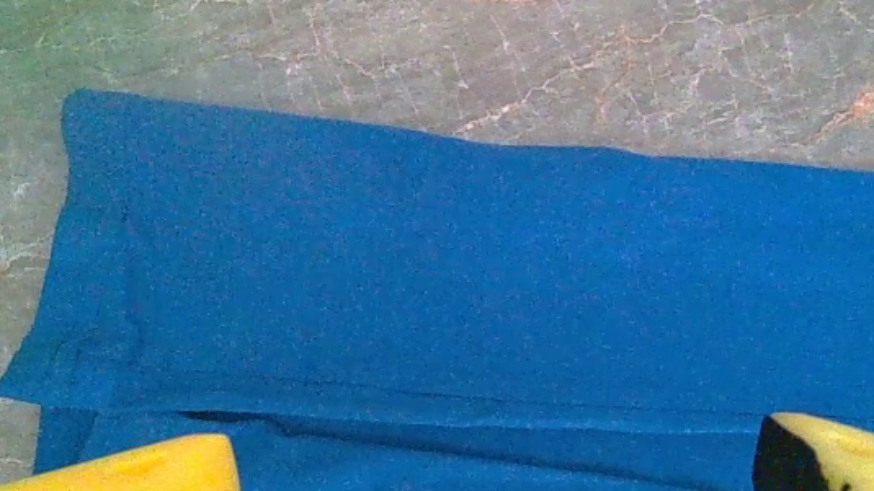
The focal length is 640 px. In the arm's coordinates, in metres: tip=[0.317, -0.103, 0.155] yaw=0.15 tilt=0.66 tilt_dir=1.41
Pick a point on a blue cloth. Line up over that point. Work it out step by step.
Blue cloth: pixel (490, 369)
Where the gripper would land: (411, 375)
Error right in the picture ~ 0.029 m
Error up in the picture ~ 0.002 m
Picture right, in the arm's axes = (cos(yaw), sin(yaw)) = (cos(0.15), sin(0.15)) = (0.989, 0.149)
Picture up, in the arm's axes = (-sin(yaw), cos(yaw)) = (-0.149, 0.989)
Move = error right * picture right + error up * picture up = 0.029 * (0.989, 0.149) + 0.002 * (-0.149, 0.989) = (0.028, 0.006) m
Goal = tip + move = (0.317, -0.103) + (0.028, 0.006) = (0.345, -0.097) m
Length of the move = sqrt(0.028**2 + 0.006**2) = 0.029 m
Lined up to begin with (within 0.02 m)? 0.029 >= 0.02, so no
